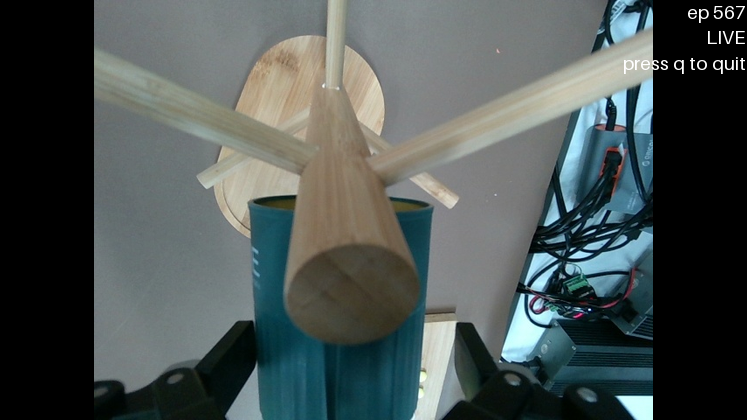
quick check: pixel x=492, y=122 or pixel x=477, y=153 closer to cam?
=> Pixel x=492, y=122.
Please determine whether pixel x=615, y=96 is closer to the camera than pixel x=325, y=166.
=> No.
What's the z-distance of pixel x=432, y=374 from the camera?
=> About 0.519 metres.
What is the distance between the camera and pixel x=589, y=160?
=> About 0.392 metres.
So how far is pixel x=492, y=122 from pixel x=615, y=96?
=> About 0.383 metres.
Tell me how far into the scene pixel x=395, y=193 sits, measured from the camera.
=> About 0.380 metres.
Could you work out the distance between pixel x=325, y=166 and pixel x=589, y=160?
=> About 0.406 metres.
